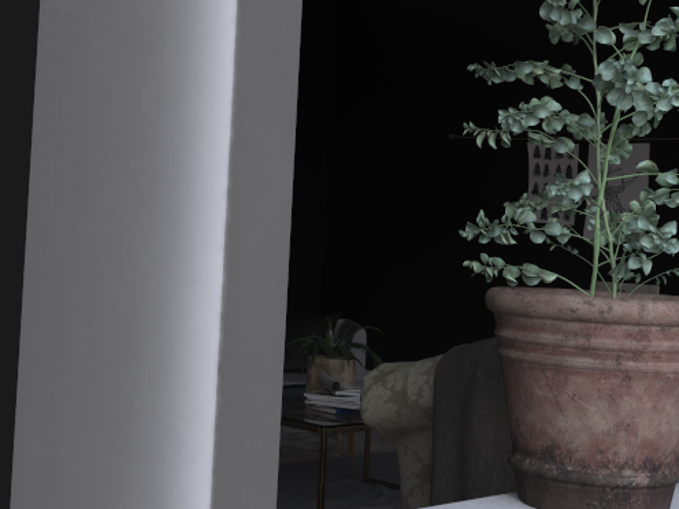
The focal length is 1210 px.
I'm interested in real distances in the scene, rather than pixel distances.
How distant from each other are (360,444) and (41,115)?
7181 mm

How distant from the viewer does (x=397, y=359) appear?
9440 millimetres

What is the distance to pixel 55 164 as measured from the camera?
1.03m

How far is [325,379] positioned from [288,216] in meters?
4.76

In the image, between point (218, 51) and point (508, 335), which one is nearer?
point (218, 51)

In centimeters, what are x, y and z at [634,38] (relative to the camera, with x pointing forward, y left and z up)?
(204, -49, 36)

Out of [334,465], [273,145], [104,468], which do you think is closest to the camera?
[273,145]

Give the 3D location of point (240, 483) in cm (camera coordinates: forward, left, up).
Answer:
(85, 7, -16)

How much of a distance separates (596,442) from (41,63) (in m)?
1.15

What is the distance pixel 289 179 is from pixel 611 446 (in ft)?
3.93

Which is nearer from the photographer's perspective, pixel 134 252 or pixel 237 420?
pixel 237 420

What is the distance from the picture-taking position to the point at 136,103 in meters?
0.95

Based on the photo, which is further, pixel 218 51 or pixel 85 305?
pixel 85 305

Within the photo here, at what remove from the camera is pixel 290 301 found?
32.2 feet

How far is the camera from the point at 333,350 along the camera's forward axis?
5.85 metres

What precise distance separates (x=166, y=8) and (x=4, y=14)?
191 mm

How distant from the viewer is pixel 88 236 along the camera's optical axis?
995mm

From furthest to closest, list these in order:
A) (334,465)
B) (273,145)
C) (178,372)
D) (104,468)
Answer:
(334,465) > (104,468) > (178,372) > (273,145)

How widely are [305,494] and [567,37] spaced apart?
4469mm

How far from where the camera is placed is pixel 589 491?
1904 mm

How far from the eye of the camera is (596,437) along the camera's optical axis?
1.89 metres

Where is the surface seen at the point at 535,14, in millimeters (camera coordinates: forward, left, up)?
(8615, -1389, 1704)

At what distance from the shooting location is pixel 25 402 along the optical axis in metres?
1.05
